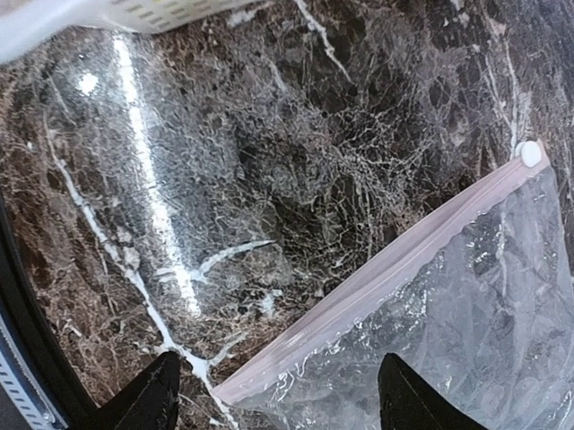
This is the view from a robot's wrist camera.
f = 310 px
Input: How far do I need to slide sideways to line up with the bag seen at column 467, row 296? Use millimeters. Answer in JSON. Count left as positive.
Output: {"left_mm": -127}
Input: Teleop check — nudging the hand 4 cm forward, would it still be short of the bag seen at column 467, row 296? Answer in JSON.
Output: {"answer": true}
